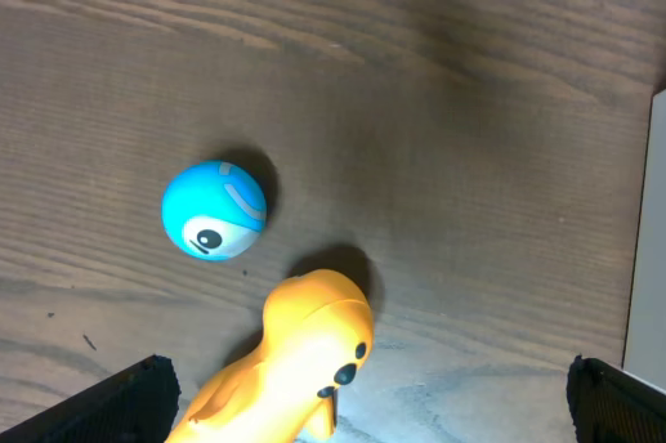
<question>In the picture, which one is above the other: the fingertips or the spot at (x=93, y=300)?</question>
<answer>the spot at (x=93, y=300)</answer>
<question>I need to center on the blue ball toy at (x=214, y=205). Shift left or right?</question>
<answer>left</answer>
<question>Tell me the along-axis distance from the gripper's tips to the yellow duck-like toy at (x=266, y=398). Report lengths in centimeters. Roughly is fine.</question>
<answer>approx. 8 cm</answer>
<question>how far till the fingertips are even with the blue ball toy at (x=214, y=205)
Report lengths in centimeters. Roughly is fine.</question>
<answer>approx. 14 cm</answer>
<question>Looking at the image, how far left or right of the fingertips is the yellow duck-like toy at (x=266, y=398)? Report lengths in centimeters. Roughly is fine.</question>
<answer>left: 5 cm</answer>
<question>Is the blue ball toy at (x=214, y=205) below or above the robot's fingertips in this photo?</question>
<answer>above</answer>
